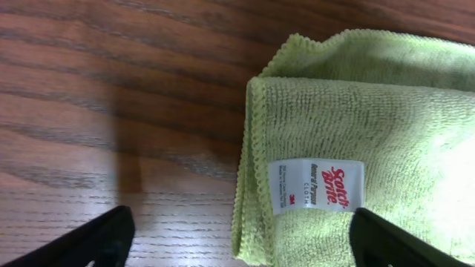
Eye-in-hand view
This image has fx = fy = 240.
Seen through the back of a slide of this image, which side holds the green cloth located at (361, 96), right or left? left
Would lifting the green cloth located at (361, 96) straight up in the picture leave it on the left side of the image? no
Which way must the camera pan, left or right, for the white tag located at (314, 182) to leave the frame without ever passing the middle? left
